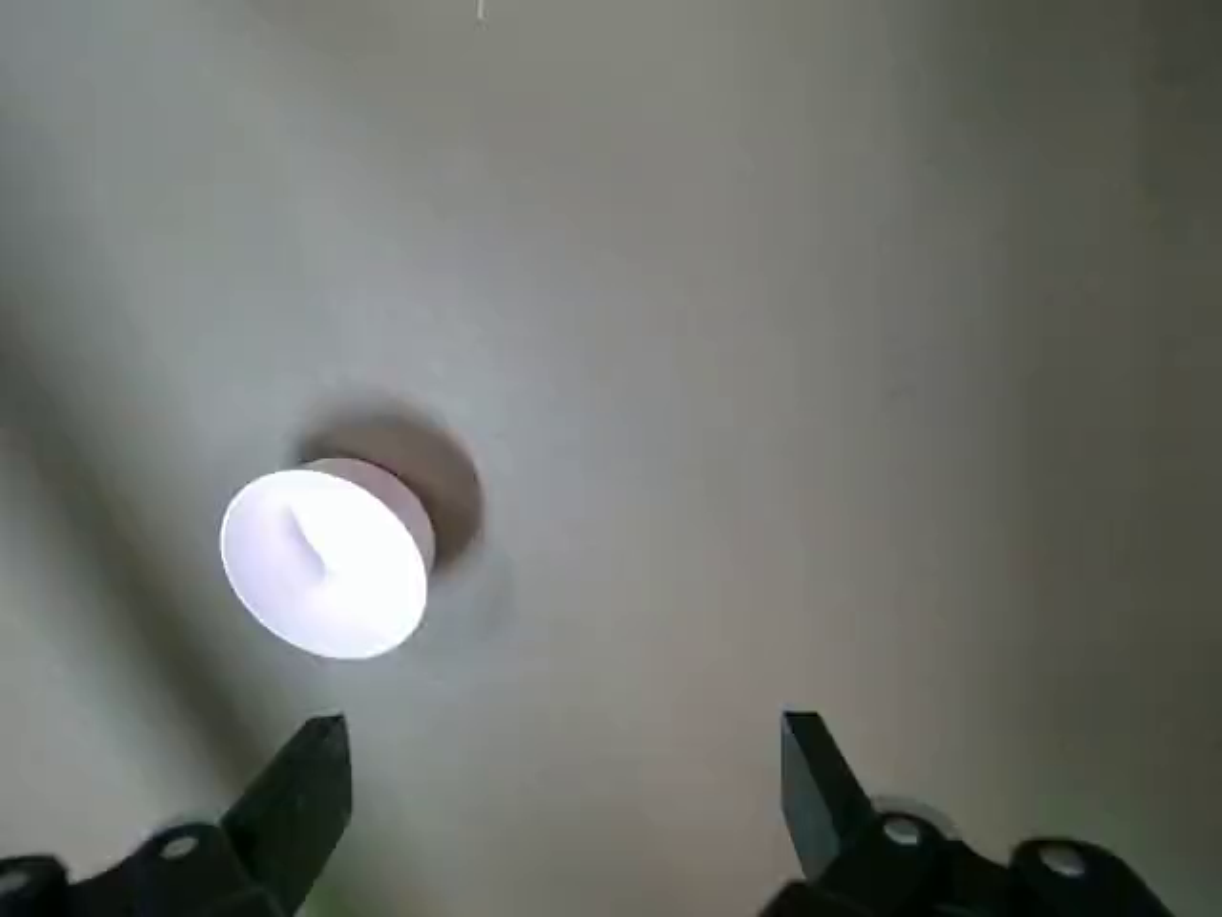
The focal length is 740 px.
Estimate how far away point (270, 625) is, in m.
0.42
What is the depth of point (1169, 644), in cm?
40.2
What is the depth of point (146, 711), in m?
0.53
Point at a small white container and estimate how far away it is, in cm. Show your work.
Location: (325, 539)
Opposite edges: (222, 558), (432, 558)
Apparent span = 432 - 222 = 210 px
Real span ≈ 11.4 cm
Depth = focal length * real span / apparent span = 740 * 11.4 / 210 = 40.2 cm
